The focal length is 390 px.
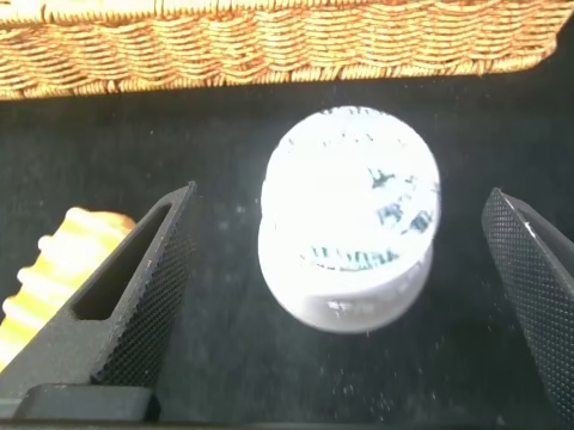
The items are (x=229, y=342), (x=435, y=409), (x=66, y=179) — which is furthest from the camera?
(x=66, y=179)

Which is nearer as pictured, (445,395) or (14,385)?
(14,385)

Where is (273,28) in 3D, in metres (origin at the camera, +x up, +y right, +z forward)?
(0.092, -0.006, 0.193)

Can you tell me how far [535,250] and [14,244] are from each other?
257mm

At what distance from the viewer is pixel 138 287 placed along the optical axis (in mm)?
86

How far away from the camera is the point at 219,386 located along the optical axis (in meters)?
0.194

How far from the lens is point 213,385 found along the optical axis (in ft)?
0.638

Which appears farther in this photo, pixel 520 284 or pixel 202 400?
pixel 202 400

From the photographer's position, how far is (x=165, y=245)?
0.098 meters

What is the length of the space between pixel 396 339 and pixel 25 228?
216 millimetres

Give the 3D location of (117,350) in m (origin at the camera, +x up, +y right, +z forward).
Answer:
(-0.025, -0.031, 0.074)

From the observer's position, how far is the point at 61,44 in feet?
0.682

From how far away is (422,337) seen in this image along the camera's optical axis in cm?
18.6

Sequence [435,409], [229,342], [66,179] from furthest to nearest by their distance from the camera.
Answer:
1. [66,179]
2. [229,342]
3. [435,409]

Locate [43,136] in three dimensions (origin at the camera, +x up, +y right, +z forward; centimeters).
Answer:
(4.8, -14.9, 24.8)

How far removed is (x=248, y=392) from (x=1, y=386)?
0.139 metres

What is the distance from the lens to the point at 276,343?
19.5 centimetres

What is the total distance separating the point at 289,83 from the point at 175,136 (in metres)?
0.075

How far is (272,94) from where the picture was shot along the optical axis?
233 mm

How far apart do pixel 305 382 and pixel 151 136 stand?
16.4cm

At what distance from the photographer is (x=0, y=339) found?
0.185 m

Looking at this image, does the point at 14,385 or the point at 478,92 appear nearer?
the point at 14,385

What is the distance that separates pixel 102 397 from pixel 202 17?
174 mm
